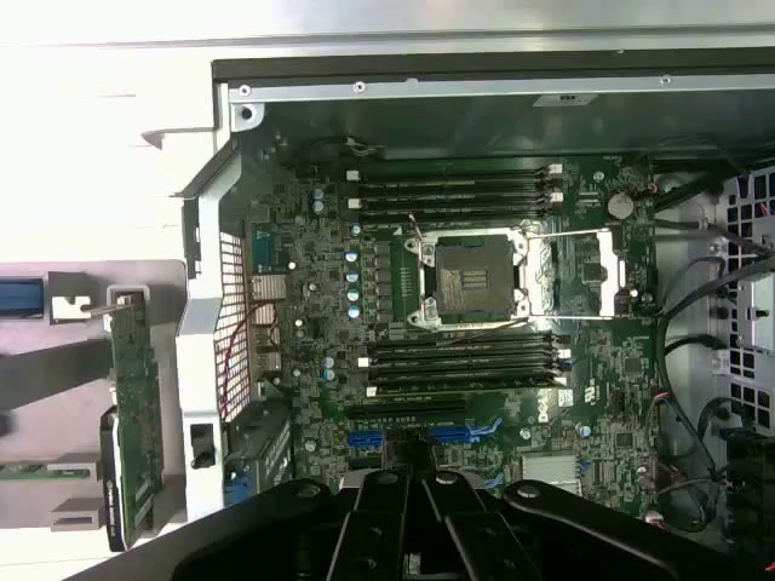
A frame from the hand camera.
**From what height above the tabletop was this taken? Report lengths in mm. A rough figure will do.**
~374 millimetres

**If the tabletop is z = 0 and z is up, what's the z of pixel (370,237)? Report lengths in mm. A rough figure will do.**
~16 millimetres

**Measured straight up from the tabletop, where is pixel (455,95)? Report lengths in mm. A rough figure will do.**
~163 millimetres

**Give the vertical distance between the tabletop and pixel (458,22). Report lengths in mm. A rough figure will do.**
~0 millimetres

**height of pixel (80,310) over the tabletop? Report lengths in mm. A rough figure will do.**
~120 millimetres

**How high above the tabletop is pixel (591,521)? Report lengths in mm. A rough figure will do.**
~284 millimetres

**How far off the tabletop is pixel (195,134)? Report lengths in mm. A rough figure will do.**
~164 millimetres

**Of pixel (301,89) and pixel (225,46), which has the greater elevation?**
pixel (301,89)

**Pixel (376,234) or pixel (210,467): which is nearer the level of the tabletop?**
pixel (376,234)

